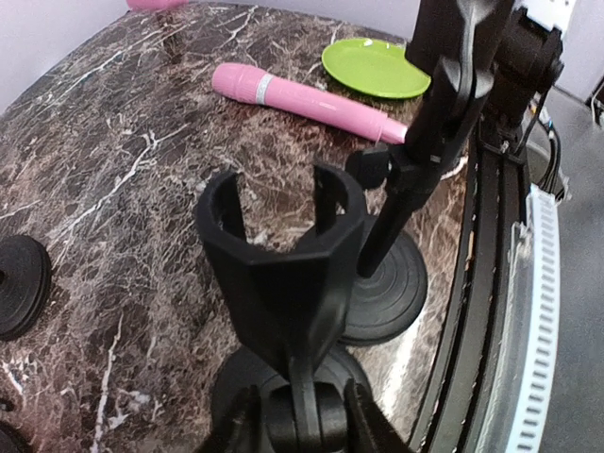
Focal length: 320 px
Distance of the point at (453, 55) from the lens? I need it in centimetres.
9.5
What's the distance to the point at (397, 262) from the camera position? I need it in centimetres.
24.5
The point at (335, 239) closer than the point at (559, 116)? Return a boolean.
true
